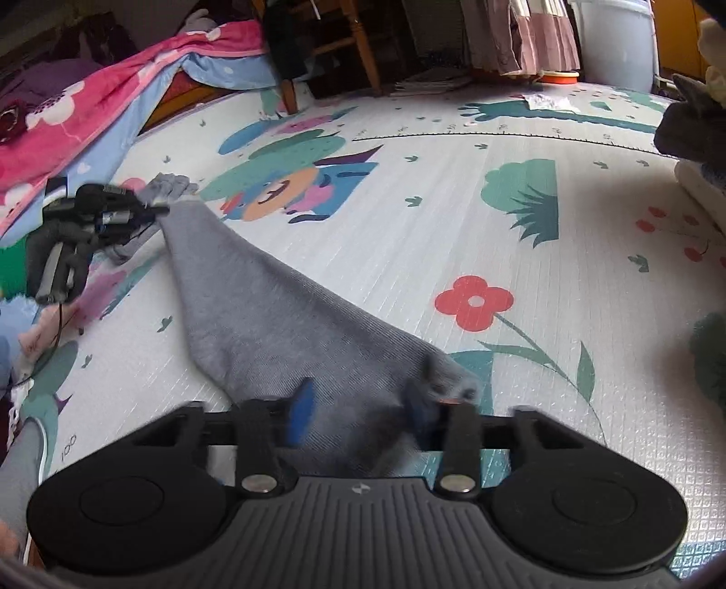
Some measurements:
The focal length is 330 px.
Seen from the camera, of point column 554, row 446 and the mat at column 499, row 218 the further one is the mat at column 499, row 218.
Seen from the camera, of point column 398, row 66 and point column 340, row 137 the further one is point column 398, row 66.
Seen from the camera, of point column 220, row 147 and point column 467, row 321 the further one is point column 220, row 147.
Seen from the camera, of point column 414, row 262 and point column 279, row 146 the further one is point column 279, row 146.
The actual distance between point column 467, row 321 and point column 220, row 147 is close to 102 centimeters.
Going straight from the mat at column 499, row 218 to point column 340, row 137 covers 50 centimeters.
